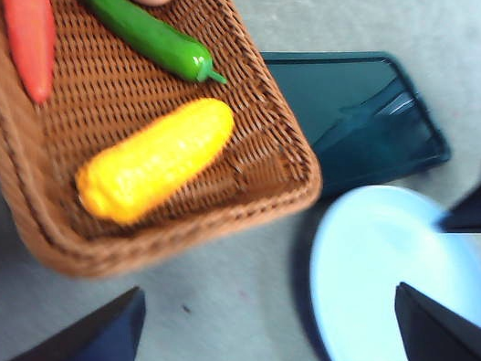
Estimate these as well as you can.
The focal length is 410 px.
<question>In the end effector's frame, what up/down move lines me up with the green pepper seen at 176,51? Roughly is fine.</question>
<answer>6 centimetres up</answer>
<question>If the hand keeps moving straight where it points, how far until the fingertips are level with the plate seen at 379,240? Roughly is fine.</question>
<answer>25 centimetres</answer>
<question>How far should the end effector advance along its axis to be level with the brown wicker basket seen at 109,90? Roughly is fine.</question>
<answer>22 centimetres</answer>
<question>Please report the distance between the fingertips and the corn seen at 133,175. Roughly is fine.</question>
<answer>15 centimetres</answer>
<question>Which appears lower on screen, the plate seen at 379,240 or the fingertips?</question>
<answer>the fingertips</answer>
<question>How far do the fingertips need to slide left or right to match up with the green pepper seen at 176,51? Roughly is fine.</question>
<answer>8 centimetres left</answer>
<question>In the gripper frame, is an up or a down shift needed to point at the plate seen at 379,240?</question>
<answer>down</answer>
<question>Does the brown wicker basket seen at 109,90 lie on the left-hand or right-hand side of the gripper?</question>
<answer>left</answer>
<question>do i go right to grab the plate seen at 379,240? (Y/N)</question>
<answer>Y</answer>
